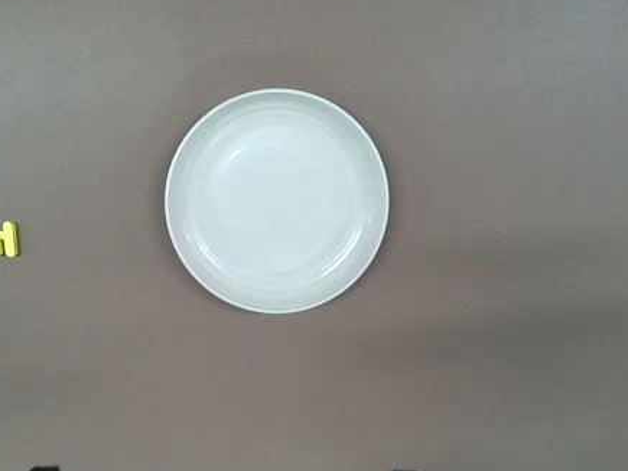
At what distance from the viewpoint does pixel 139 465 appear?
55.7cm

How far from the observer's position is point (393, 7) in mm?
501

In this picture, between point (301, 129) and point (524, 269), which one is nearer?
point (301, 129)

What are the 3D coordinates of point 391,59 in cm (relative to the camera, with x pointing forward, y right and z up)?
(50.8, 6.7, 15.2)

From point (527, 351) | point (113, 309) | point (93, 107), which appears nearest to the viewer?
point (93, 107)

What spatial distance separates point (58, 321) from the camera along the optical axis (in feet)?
1.725

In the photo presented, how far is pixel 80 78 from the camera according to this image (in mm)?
491

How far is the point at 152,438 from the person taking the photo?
1.813 ft

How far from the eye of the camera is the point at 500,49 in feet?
1.684

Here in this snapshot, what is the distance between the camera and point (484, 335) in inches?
21.92

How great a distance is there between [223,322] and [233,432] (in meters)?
0.120

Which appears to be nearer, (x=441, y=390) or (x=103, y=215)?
(x=103, y=215)

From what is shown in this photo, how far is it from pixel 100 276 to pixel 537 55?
44.5 centimetres

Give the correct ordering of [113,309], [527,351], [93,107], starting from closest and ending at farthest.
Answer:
[93,107], [113,309], [527,351]

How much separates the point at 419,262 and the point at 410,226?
0.036 metres

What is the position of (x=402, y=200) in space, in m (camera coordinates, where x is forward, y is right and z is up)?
(0.529, 0.080, 0.032)

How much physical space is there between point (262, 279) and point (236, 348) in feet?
0.254

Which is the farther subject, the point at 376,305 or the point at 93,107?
the point at 376,305

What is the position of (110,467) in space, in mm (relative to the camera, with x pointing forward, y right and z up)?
(555, -215, -244)

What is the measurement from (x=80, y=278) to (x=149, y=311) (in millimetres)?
74

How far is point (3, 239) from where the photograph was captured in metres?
0.504

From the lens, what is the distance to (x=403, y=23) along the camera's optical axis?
0.504 meters

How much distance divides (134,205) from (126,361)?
0.157 metres
